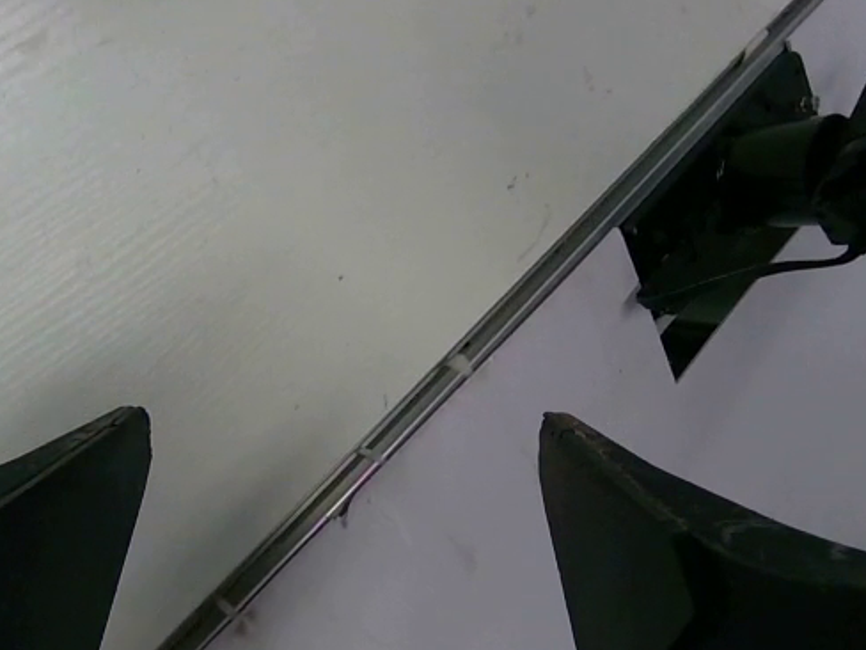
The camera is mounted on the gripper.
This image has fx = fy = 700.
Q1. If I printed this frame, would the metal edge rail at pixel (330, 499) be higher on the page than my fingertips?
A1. No.

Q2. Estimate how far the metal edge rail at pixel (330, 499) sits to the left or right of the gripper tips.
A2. Left 0.012 m.

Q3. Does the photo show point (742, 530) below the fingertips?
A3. Yes.

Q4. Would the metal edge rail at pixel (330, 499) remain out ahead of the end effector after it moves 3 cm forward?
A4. Yes.

